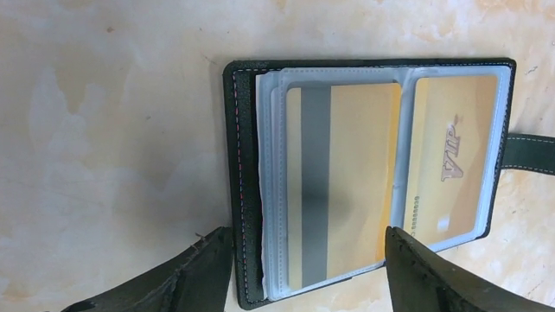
Operator: Swinging the camera to the right, is the card holder @ column 368, row 138 lost from view later or earlier than the middle of the current shot?
Robot: Later.
Operator: Cutting the print down the middle and keeping only the right piece, would you still have most of the card holder @ column 368, row 138?
Robot: Yes.
